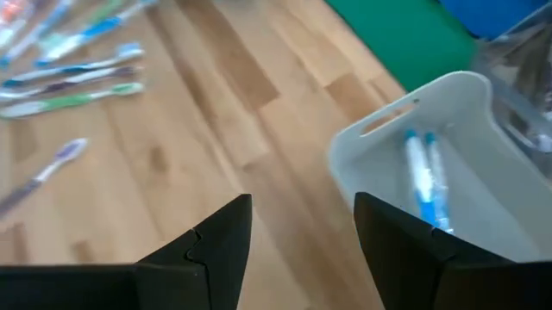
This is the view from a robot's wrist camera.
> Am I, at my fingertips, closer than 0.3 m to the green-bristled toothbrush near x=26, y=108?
no
